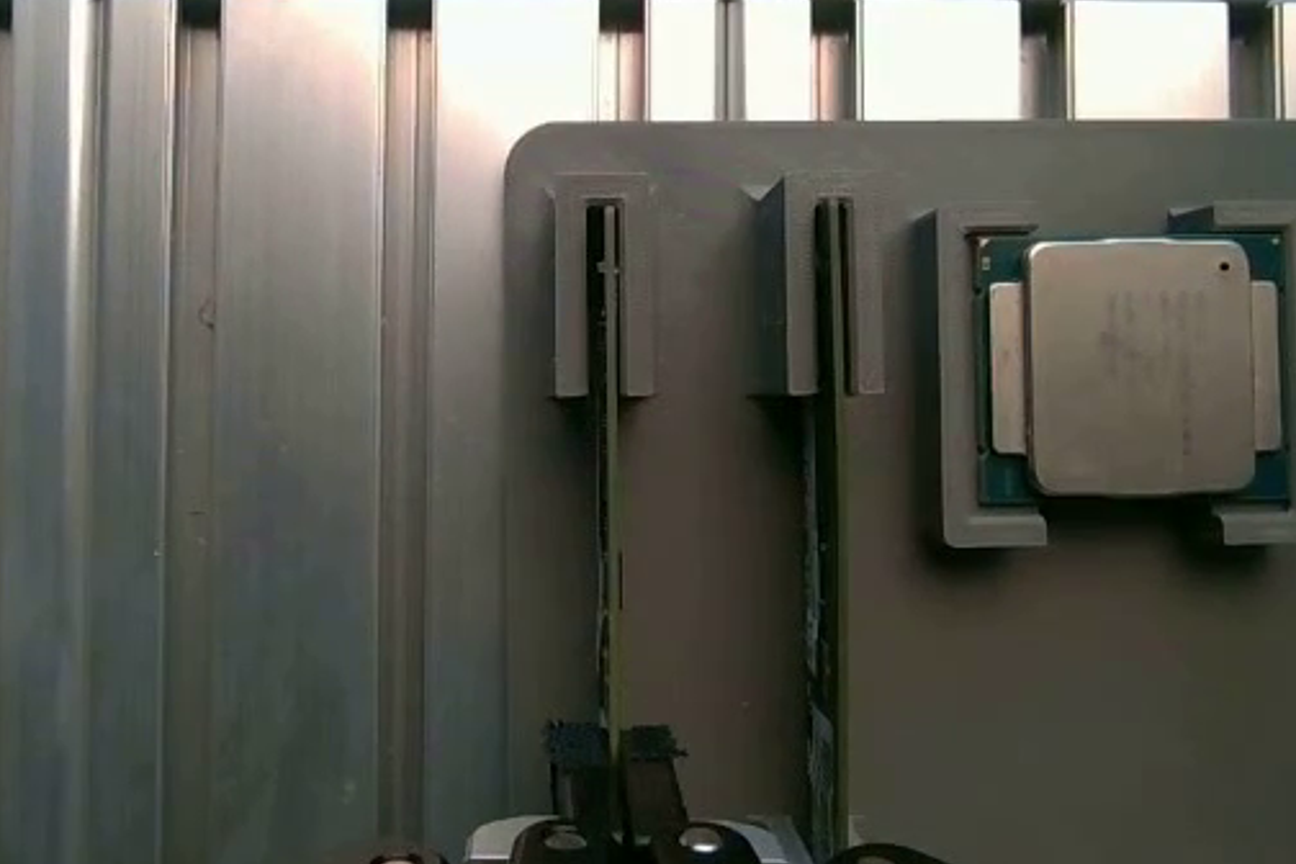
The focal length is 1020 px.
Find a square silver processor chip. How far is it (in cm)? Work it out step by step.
Pixel: (1137, 366)
Edges: (1139, 240), (1139, 495)
Span in the image = 495 - 240 = 255 px
True span ≈ 4.2 cm
Distance = focal length * true span / span in the image = 1020 * 4.2 / 255 = 16.8 cm
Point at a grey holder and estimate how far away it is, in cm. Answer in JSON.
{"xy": [718, 608], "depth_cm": 17.7}
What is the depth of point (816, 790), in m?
0.169
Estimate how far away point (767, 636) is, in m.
0.177
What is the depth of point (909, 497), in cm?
17.8
